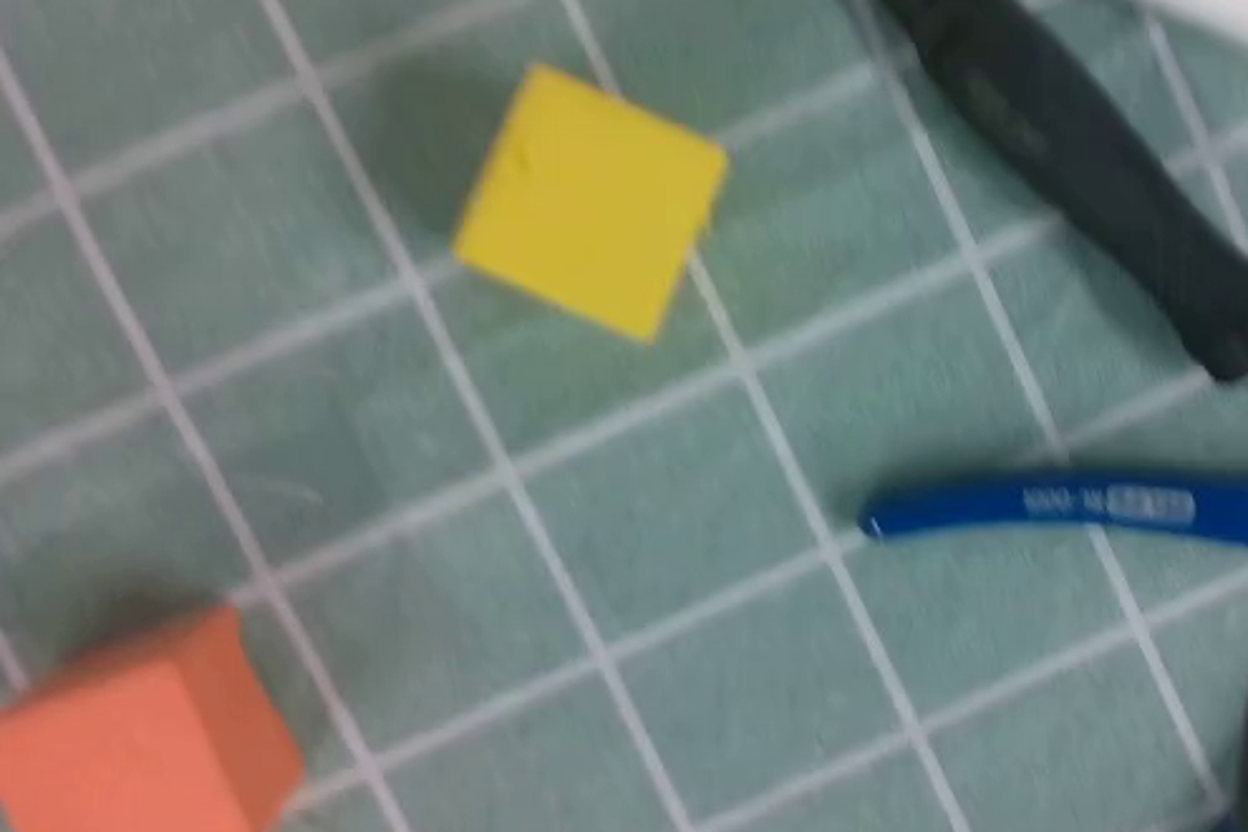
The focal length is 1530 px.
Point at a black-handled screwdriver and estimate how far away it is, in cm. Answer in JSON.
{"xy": [1004, 71], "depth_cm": 26.5}
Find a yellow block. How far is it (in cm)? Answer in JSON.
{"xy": [596, 190], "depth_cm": 24.4}
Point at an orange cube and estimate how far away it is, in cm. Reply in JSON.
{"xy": [147, 762], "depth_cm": 25.2}
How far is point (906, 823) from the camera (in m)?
0.297
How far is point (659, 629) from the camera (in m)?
0.290
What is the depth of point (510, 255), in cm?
24.4
